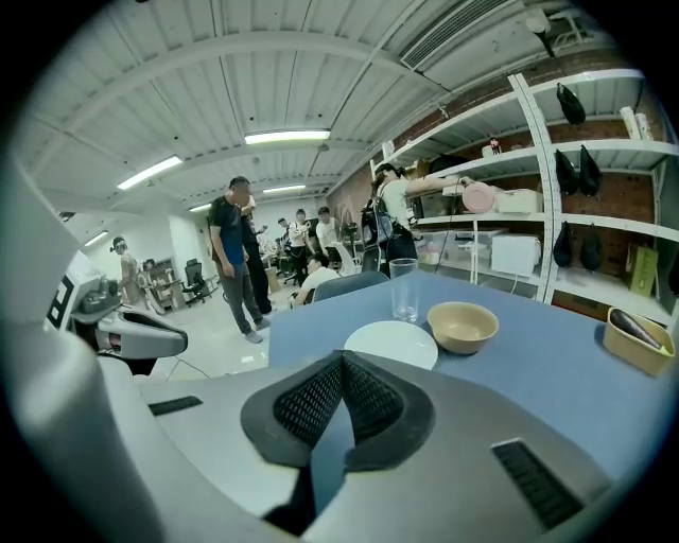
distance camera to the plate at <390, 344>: 26.3 centimetres
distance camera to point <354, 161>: 344.2 centimetres
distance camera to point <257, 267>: 207.6 centimetres
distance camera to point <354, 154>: 329.9 centimetres
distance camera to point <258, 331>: 189.7 centimetres
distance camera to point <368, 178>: 325.4 centimetres
